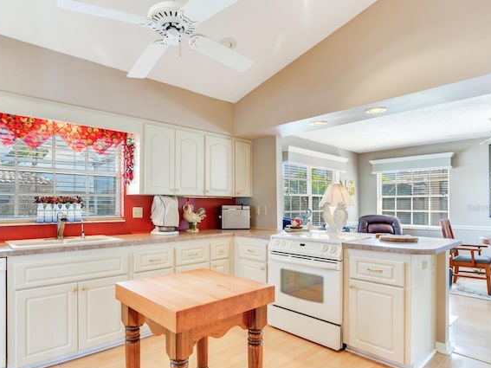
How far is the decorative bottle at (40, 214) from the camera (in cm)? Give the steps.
Opposite edges: (40, 203), (40, 222)
True span ≈ 17.8 cm
Apparent span = 222 - 203 = 19 px
Focal length ≈ 310 px
Distance from the camera = focal length * true span / apparent span = 310 * 17.8 / 19 = 290.4 cm
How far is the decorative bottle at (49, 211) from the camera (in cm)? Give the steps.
Opposite edges: (48, 203), (48, 222)
True span ≈ 17.4 cm
Apparent span = 222 - 203 = 19 px
Distance from the camera = focal length * true span / apparent span = 310 * 17.4 / 19 = 283.9 cm
